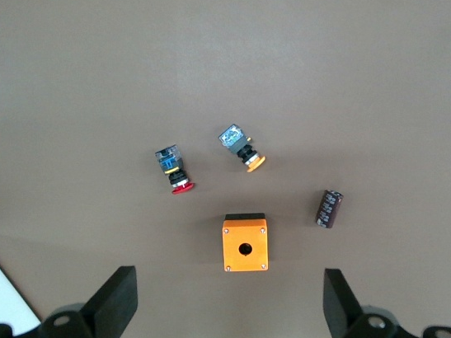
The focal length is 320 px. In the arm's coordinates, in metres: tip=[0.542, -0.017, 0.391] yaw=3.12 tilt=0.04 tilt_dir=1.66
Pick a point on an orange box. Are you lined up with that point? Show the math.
Orange box: at (246, 253)
Going straight down, the gripper lands at: (244, 162)
Gap right in the image ≈ 0.000 m
Gap up in the image ≈ -0.147 m
Image right, in the arm's axes = (cos(yaw), sin(yaw)) = (cos(3.12), sin(3.12)) = (-1.000, 0.022)
Image up, in the arm's axes = (-sin(yaw), cos(yaw)) = (-0.022, -1.000)
Move = gap right × image right + gap up × image up = 0.000 × (-1.000, 0.022) + (-0.147) × (-0.022, -1.000) = (0.003, 0.147) m
Target = tip + move = (0.542, -0.017) + (0.003, 0.147) = (0.545, 0.130) m
Distance to move = √(0.003² + 0.147²) = 0.147 m
Lined up (within 0.02 m)? 0.147 ≥ 0.02, so no
